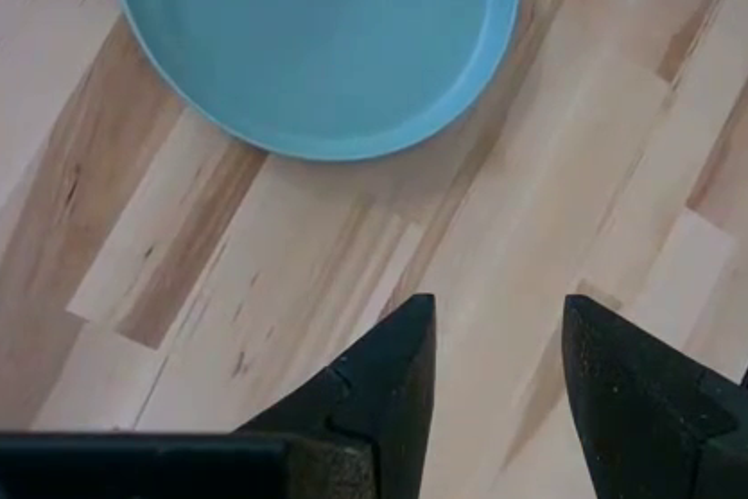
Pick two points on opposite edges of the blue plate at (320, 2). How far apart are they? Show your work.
Actual size ≈ 17.9 cm
Edges: (131, 26), (513, 26)
Size in pixels = 513 - 131 = 382 px
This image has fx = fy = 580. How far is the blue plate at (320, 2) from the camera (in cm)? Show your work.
Distance from the camera = focal length · actual size / size in pixels = 580 · 17.9 / 382 = 27.2 cm
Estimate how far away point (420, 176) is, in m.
0.308
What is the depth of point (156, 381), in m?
0.279
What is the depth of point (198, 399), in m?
0.284
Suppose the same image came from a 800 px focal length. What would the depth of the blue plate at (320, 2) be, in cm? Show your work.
Distance from the camera = focal length · actual size / size in pixels = 800 · 17.9 / 382 = 37.5 cm
